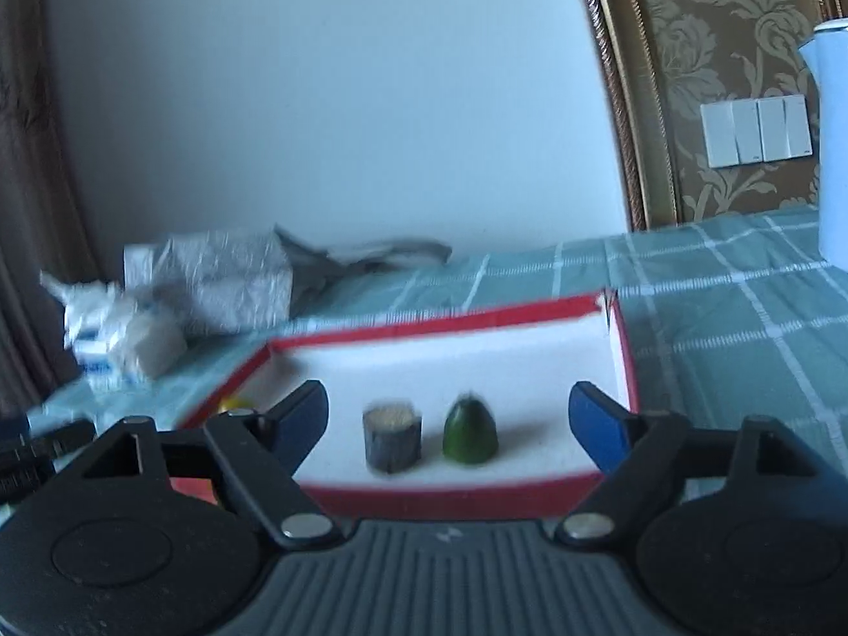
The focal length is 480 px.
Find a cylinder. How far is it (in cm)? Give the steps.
Pixel: (391, 438)
Edge pixels: (364, 440), (421, 436)
Size in the image = sqrt((421 - 364)**2 + (440 - 436)**2) = 57 px
Physical size ~ 3.3 cm
Distance = focal length * physical size / size in the image = 480 * 3.3 / 57 = 27.8 cm
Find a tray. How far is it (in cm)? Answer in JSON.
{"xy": [453, 322], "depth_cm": 39.4}
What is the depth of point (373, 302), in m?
0.562
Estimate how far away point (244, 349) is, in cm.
51.3
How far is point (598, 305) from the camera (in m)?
0.360
